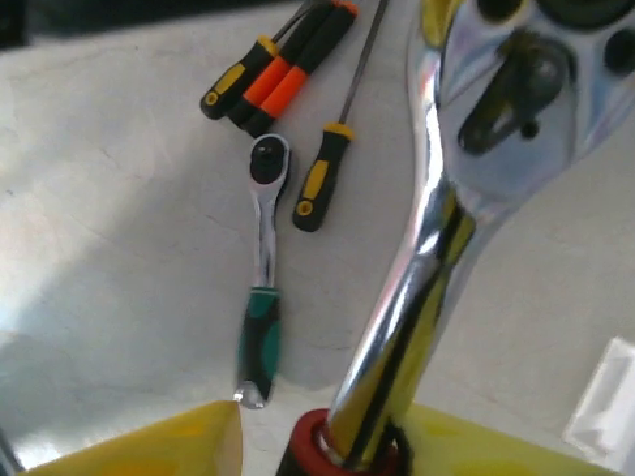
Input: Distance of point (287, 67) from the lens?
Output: 30.4 cm
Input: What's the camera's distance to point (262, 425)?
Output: 28.6 cm
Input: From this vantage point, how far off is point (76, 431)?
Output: 34.1 cm
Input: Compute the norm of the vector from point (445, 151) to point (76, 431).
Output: 36.0 cm
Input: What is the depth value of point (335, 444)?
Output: 7.7 cm
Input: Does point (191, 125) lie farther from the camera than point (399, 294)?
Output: Yes
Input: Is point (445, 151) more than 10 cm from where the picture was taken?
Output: No
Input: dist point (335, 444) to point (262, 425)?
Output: 22.4 cm
